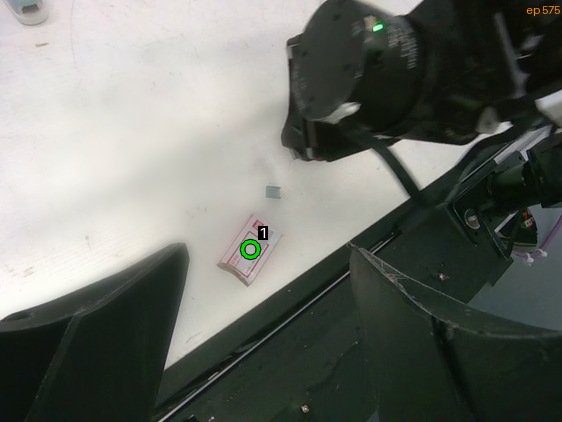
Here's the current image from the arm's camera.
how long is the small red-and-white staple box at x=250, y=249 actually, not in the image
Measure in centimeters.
Approximately 6.4 centimetres.
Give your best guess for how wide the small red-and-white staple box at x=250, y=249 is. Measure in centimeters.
Approximately 4.0 centimetres.
